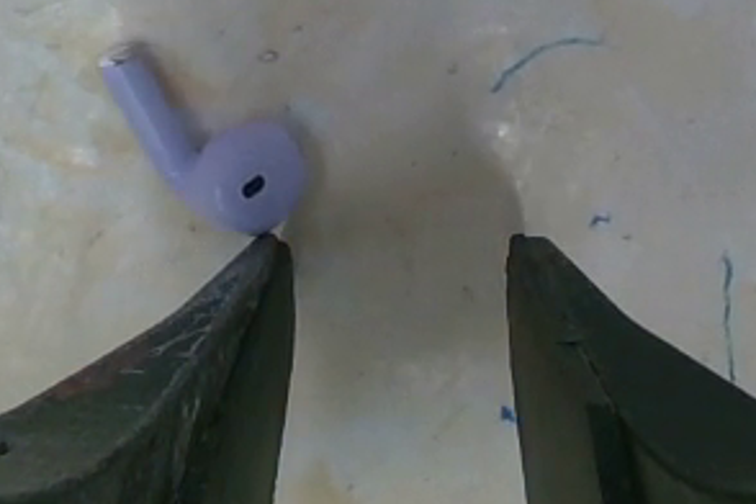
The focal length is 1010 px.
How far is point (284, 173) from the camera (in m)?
0.147
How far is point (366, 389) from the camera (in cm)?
15.8
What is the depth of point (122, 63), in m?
0.140
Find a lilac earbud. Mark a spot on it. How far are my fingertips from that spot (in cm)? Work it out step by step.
Where the fingertips would meet: pixel (406, 253), depth: about 14.9 cm
Lilac earbud: pixel (240, 183), depth: about 14.5 cm
Forward = object depth - fingertip depth = 14.5 - 14.9 = -0.4 cm
Right of the fingertips: about -2.4 cm
Down from the fingertips: about -1.0 cm
Total distance = sqrt(forward^2 + right^2 + down^2) = sqrt((-0.4)^2 + (-2.4)^2 + (-1.0)^2) = 2.6 cm
